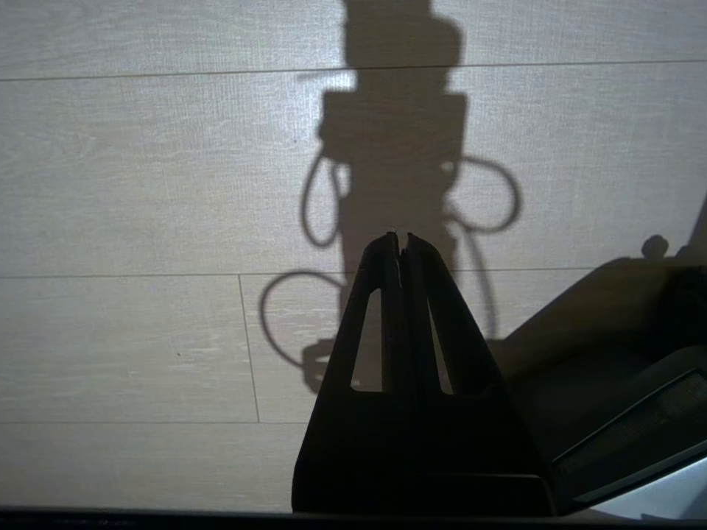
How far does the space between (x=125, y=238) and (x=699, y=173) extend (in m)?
0.57

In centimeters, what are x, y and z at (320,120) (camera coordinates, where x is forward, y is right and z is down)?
(44.3, -3.0, -13.4)

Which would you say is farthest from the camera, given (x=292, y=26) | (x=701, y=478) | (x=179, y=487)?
(x=179, y=487)

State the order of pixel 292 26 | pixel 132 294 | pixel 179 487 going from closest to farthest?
pixel 292 26
pixel 132 294
pixel 179 487

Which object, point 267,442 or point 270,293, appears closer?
point 270,293

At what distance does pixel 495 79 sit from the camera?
16.77 inches

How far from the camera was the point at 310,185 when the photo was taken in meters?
0.47

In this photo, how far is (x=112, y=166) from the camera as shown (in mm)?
465

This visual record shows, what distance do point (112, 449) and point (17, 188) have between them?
34.2 cm

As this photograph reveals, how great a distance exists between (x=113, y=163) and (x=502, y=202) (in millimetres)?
382

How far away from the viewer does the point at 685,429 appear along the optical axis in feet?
0.95

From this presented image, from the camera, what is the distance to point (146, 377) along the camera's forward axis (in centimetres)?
56.0

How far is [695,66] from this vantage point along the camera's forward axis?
1.366 ft

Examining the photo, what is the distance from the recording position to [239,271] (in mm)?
502

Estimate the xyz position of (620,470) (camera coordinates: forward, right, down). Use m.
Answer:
(0.303, 0.173, 0.133)

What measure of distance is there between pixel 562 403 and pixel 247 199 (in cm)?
35.8

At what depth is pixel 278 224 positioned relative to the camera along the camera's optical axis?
482mm

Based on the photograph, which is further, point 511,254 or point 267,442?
point 267,442

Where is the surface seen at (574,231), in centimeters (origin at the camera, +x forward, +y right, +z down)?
(47.7, 22.3, -3.3)

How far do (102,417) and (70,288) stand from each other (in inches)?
7.05

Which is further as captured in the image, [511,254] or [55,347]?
[55,347]

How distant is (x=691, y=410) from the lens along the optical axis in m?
0.29

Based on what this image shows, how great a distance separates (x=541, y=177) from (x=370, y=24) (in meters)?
0.21
